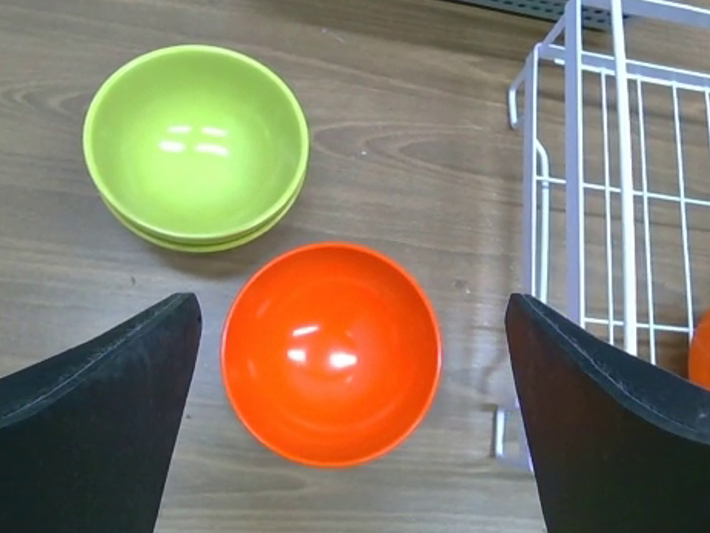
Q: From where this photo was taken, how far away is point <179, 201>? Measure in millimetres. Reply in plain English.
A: Close to 352 mm.
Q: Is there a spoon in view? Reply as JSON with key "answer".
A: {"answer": "no"}
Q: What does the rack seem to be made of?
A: It seems to be made of white-coated metal wire.
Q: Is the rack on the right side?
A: Yes, on the right.
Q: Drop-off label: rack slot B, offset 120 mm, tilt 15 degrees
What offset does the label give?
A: The label gives an offset of 120 mm.
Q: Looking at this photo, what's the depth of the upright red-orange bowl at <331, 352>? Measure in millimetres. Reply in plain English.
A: 337 mm.
